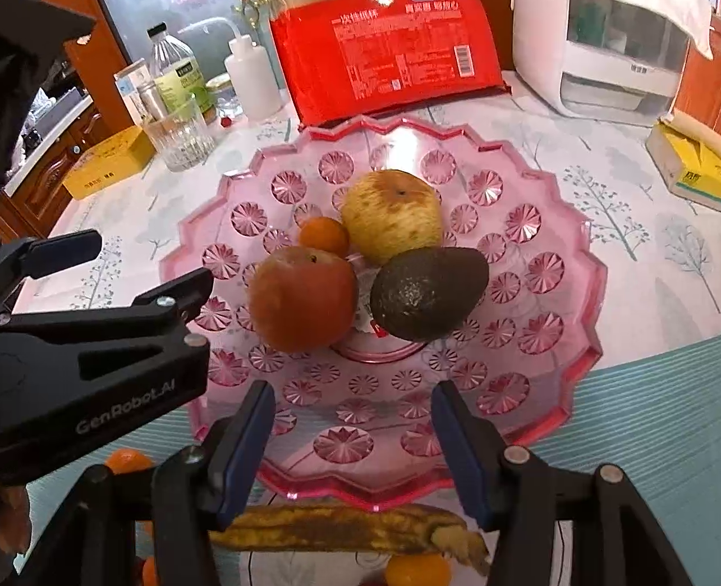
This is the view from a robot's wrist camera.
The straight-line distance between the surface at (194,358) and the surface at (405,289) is 12.8 cm.
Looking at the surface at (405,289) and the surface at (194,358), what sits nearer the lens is the surface at (194,358).
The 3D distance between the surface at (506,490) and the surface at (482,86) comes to 46.5 cm.
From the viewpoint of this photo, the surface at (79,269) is 33.3 cm away.
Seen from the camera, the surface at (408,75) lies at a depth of 34.7 cm.
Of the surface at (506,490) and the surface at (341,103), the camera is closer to the surface at (506,490).
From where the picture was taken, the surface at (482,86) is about 37.6 cm away.
